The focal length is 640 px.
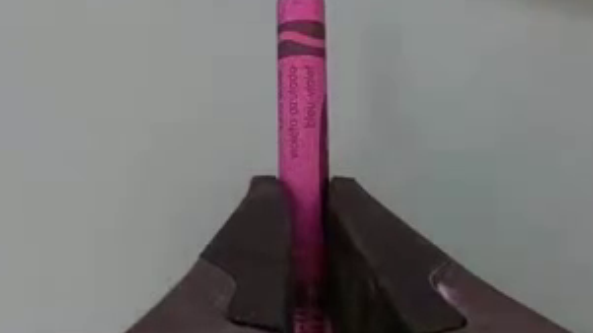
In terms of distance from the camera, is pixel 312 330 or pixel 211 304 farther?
pixel 312 330

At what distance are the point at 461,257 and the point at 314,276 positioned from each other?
0.077 m

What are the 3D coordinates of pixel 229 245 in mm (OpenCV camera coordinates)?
(-8, 10, 80)

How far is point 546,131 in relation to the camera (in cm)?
16.3

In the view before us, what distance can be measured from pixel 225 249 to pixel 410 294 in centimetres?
2.3

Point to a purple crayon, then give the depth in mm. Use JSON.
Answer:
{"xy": [300, 105], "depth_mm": 117}

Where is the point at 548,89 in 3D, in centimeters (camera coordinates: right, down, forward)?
(6.3, -2.0, 16.4)

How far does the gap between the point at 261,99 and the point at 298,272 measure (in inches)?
4.32

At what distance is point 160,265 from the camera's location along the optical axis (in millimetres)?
176

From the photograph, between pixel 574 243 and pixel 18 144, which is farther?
pixel 18 144

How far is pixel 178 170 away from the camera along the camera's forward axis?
7.09 inches

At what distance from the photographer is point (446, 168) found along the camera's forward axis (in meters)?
0.166

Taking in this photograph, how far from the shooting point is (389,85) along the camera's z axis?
17.2 cm

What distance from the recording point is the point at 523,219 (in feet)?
0.525

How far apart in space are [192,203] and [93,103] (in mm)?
46

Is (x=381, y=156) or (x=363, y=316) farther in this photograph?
(x=381, y=156)

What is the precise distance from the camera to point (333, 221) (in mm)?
90

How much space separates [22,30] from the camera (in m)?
0.197
